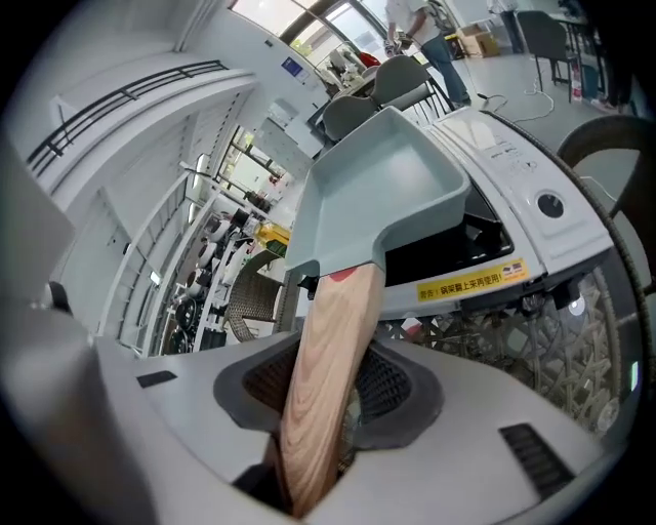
From the viewpoint of this photo, point (x=290, y=193) is four hundred twenty-two centimetres away.
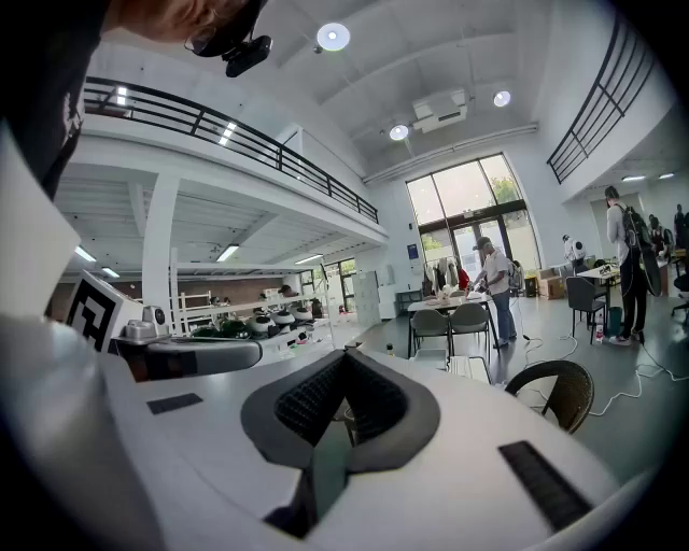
From the viewpoint of this photo, point (x=338, y=319) is six hundred nineteen centimetres away.
